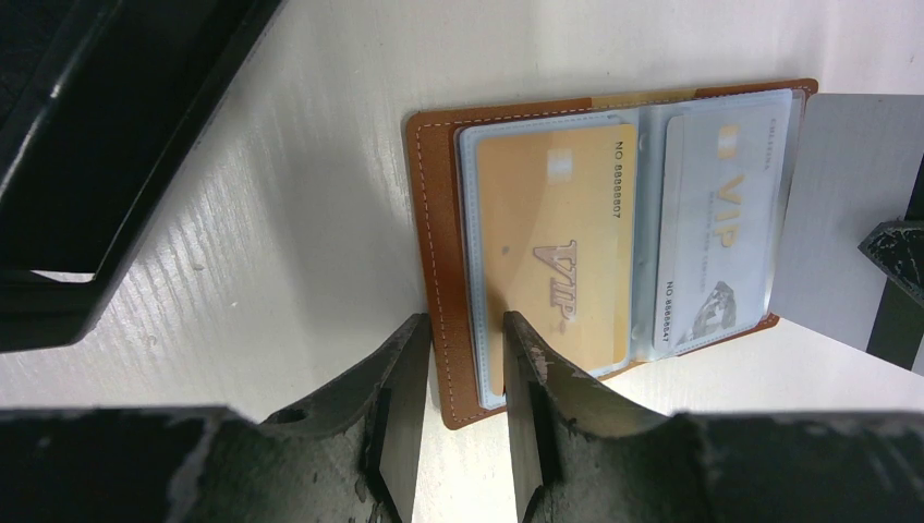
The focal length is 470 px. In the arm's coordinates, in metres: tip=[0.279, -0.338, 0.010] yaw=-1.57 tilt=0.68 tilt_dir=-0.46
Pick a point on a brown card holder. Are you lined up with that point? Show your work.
Brown card holder: pixel (441, 251)
Spot straight below the gripper: (463, 321)
Offset right in the image ≈ -0.006 m
Offset up in the image ≈ 0.024 m
Image right, in the arm's axes = (cos(yaw), sin(yaw)) = (cos(-1.57), sin(-1.57)) = (0.001, -1.000)
Image up, in the arm's axes = (-sin(yaw), cos(yaw)) = (1.000, 0.001)
Move = offset right × image right + offset up × image up = -0.006 × (0.001, -1.000) + 0.024 × (1.000, 0.001) = (0.024, 0.006) m
New position = tip + move = (0.279, -0.338) + (0.024, 0.006) = (0.303, -0.332) m
Length of the move = √(0.024² + 0.006²) = 0.025 m
Lined up (within 0.02 m)? 0.025 ≥ 0.02, so no
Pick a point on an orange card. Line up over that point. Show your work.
Orange card: pixel (555, 240)
Spot straight below the gripper: (463, 321)
Offset right in the image ≈ 0.029 m
Offset up in the image ≈ 0.026 m
Image right, in the arm's axes = (cos(yaw), sin(yaw)) = (cos(-1.57), sin(-1.57)) = (0.001, -1.000)
Image up, in the arm's axes = (-sin(yaw), cos(yaw)) = (1.000, 0.001)
Move = offset right × image right + offset up × image up = 0.029 × (0.001, -1.000) + 0.026 × (1.000, 0.001) = (0.026, -0.029) m
New position = tip + move = (0.279, -0.338) + (0.026, -0.029) = (0.305, -0.367) m
Length of the move = √(0.026² + (-0.029)²) = 0.039 m
Already lined up (within 0.02 m)? 0.039 ≥ 0.02, so no
